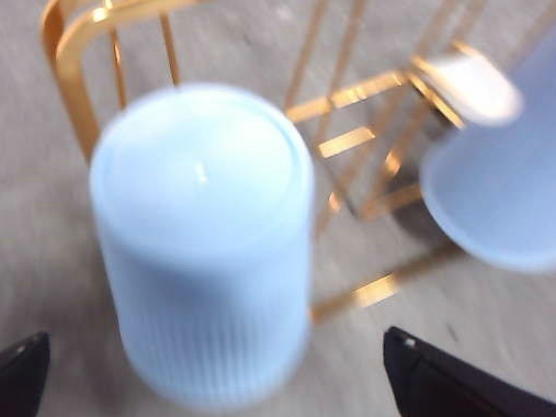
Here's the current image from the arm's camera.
In the gripper's forward direction, the gap from the tips to the ribbed blue cup located at <203, 179> measures 0.6 inches.
In my own camera frame, to point at the ribbed blue cup located at <203, 179> I have to go up.
